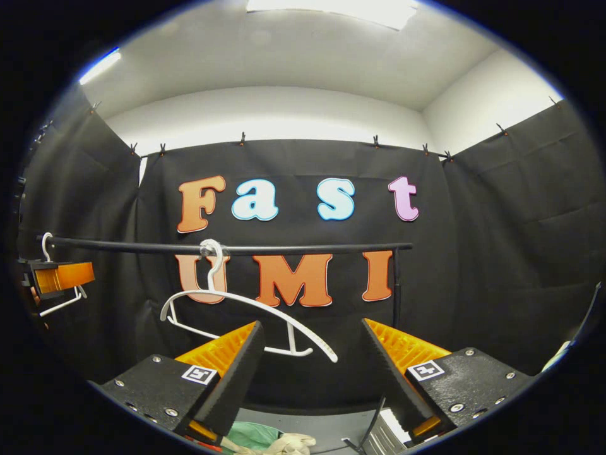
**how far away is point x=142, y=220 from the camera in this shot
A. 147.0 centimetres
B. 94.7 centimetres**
B. 94.7 centimetres

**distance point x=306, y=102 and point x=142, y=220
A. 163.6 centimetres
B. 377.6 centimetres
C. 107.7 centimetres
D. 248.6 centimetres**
A. 163.6 centimetres

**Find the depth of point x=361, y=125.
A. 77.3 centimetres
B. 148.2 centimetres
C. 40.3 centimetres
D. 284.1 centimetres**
B. 148.2 centimetres

